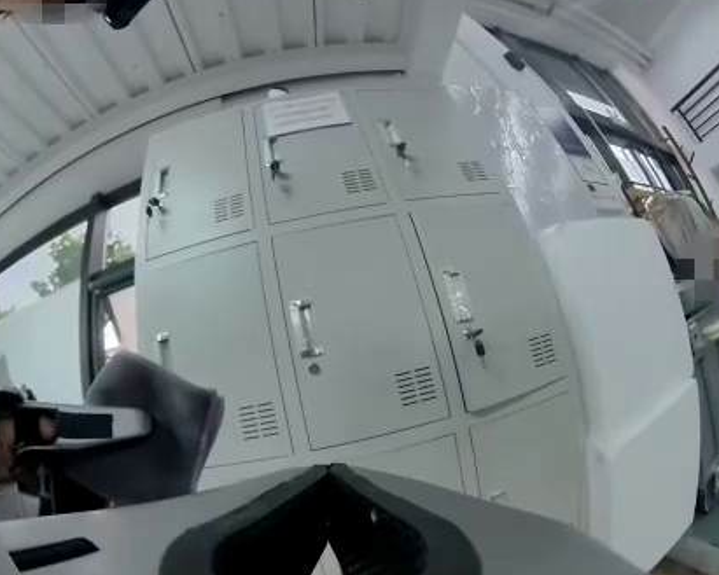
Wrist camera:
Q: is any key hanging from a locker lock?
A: Yes, several of the locker locks have keys in them.
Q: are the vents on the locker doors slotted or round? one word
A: slotted
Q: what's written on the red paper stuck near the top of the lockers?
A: the paper is white, not red
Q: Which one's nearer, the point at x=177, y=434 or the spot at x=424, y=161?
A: the point at x=177, y=434
